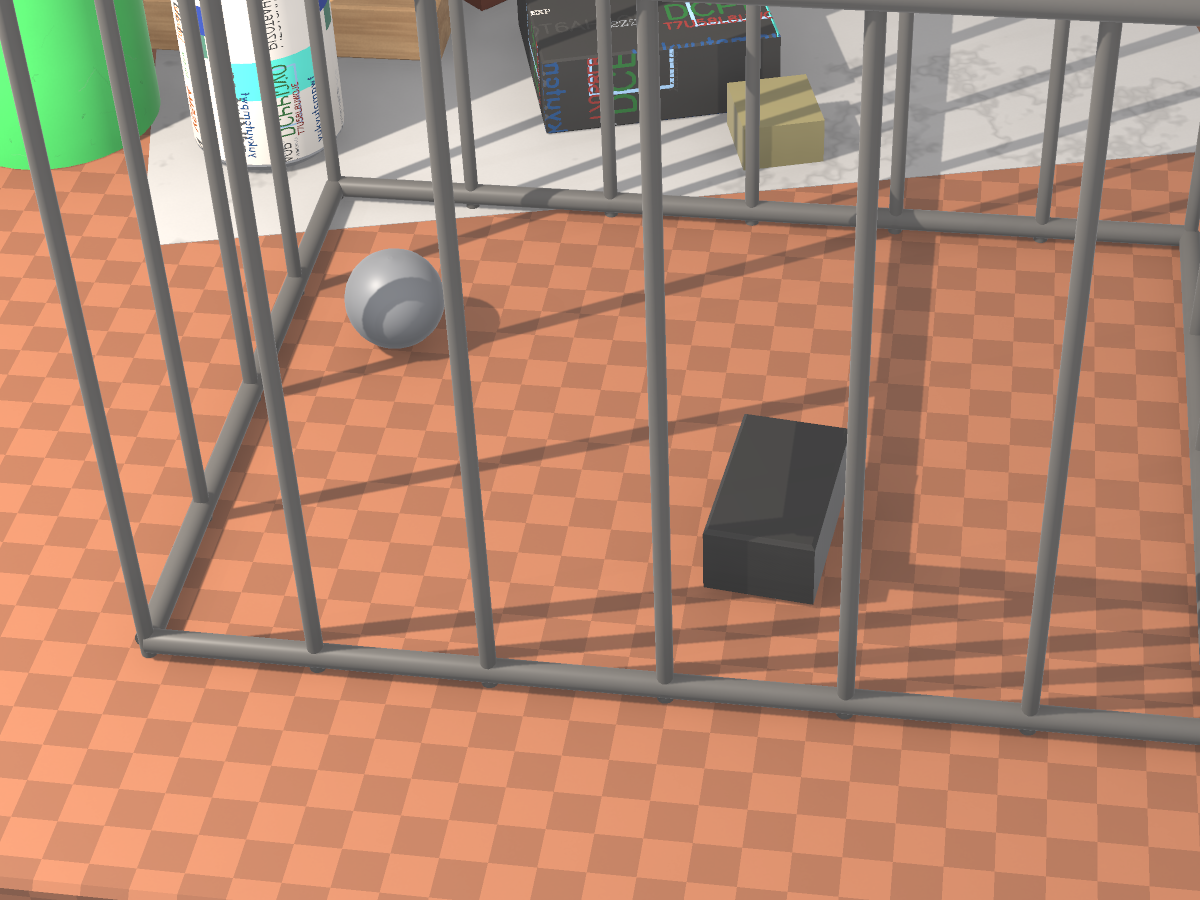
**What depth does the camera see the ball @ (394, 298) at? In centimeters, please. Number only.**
72.9

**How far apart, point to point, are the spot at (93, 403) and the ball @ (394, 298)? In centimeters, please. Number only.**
15.4

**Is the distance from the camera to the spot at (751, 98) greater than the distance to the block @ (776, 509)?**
Yes.

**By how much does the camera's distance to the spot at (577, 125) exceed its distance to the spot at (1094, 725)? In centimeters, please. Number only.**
22.8

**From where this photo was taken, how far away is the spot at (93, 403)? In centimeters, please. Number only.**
59.2

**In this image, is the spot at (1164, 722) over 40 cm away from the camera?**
Yes.

